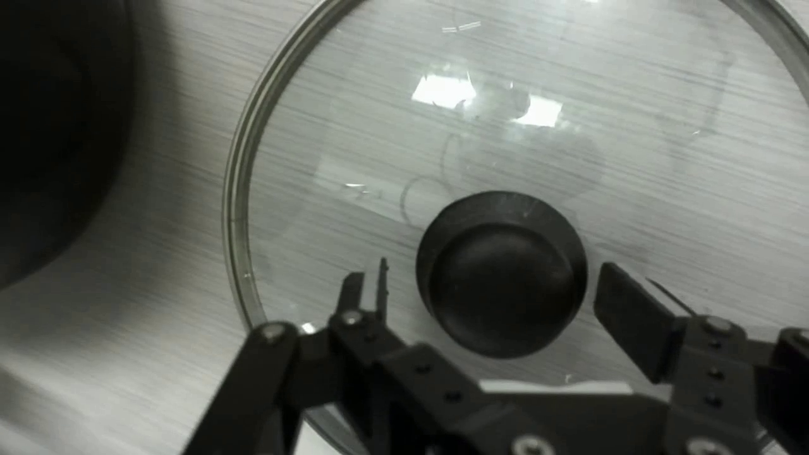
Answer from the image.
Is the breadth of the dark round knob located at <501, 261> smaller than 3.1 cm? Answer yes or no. no
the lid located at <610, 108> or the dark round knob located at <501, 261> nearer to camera The closer one is the dark round knob.
